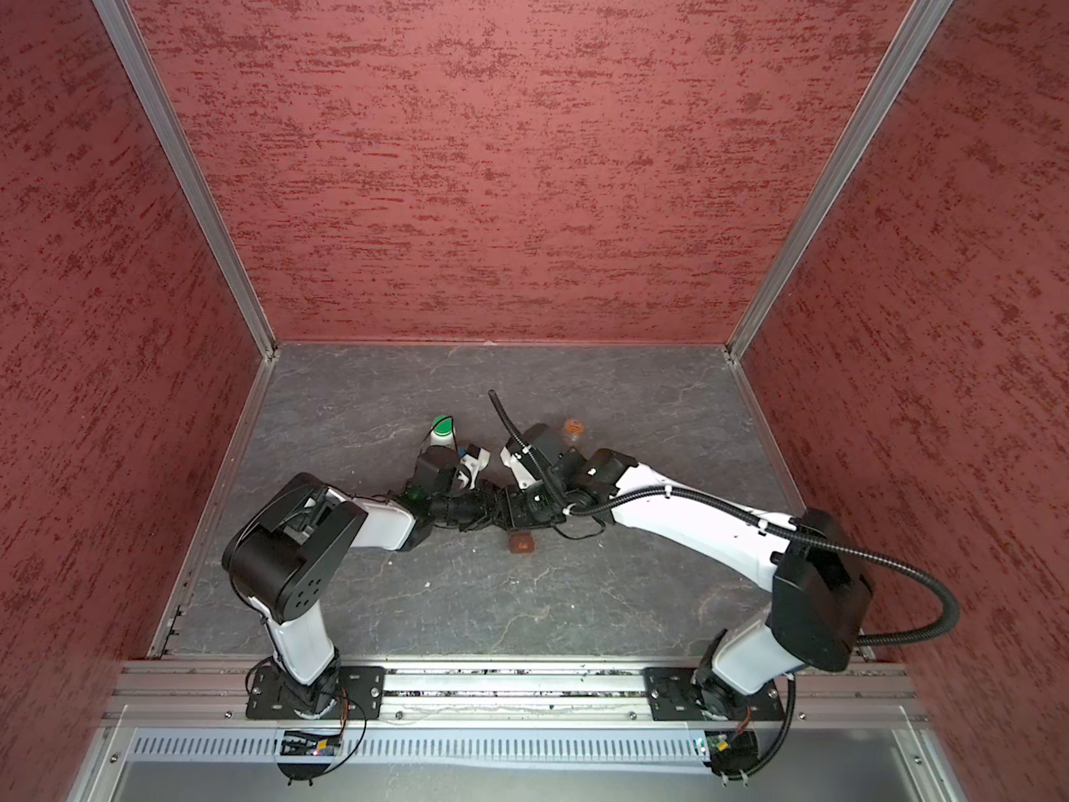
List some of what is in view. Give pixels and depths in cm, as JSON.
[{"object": "brown weekly pill organizer", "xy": [522, 542], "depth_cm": 86.5}, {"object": "aluminium front rail", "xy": [145, 695], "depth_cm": 78.0}, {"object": "white slotted cable duct", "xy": [685, 745], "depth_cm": 72.3}]
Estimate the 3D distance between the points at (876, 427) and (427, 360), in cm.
90.5
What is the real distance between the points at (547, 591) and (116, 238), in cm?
90.5
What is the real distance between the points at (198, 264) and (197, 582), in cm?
60.9
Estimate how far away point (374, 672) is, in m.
0.78
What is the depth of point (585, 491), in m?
0.59
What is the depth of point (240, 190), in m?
0.96
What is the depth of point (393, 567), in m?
0.89
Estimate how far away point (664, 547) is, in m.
0.91
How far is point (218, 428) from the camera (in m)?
1.06
